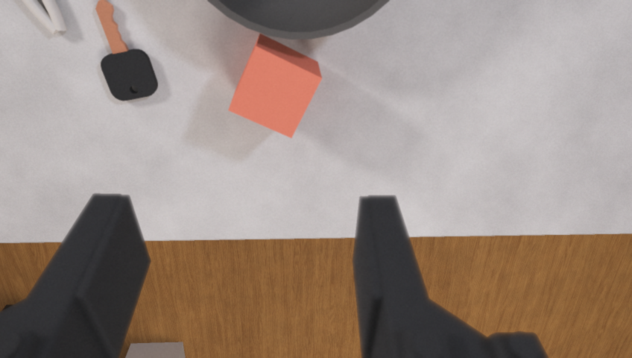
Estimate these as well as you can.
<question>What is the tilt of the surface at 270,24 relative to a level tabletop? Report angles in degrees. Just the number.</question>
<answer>76</answer>
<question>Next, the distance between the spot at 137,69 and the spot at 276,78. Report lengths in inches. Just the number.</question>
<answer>3</answer>
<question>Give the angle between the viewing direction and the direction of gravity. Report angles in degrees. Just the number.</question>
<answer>27</answer>
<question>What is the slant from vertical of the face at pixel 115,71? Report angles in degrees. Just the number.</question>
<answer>90</answer>
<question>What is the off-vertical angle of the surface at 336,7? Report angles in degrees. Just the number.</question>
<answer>37</answer>
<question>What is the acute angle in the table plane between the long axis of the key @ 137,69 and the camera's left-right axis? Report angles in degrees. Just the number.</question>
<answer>80</answer>
